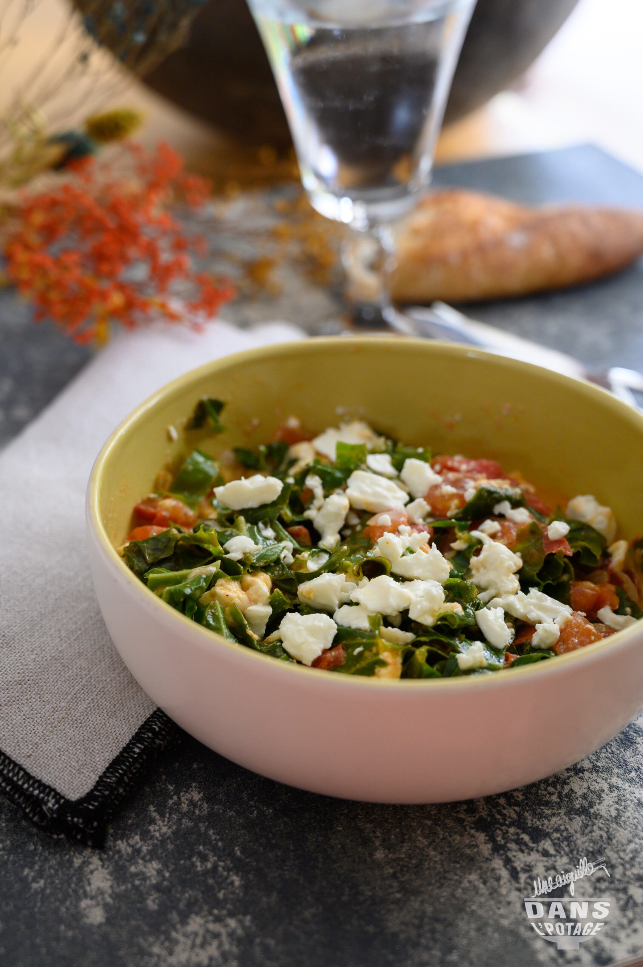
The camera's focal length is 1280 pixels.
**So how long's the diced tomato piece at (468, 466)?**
23 mm, roughly.

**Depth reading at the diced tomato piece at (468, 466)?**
Looks like 395 mm.

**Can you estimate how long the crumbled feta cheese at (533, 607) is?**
Somewhere around 21 mm.

